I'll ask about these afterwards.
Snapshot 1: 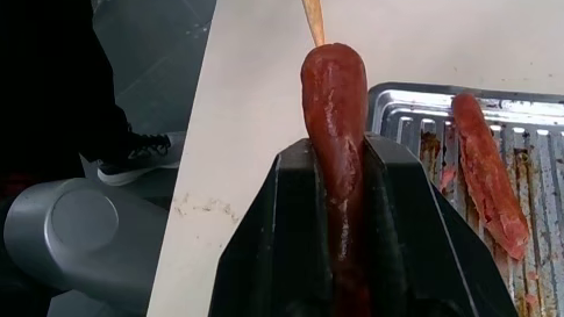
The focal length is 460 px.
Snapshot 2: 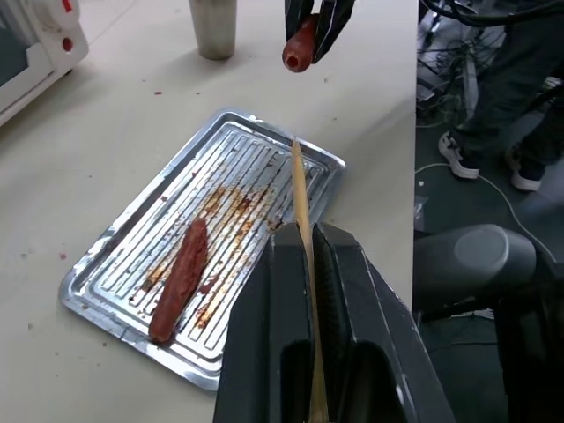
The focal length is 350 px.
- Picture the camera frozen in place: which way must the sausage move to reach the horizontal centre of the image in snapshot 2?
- Right
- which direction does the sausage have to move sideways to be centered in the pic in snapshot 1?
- Left
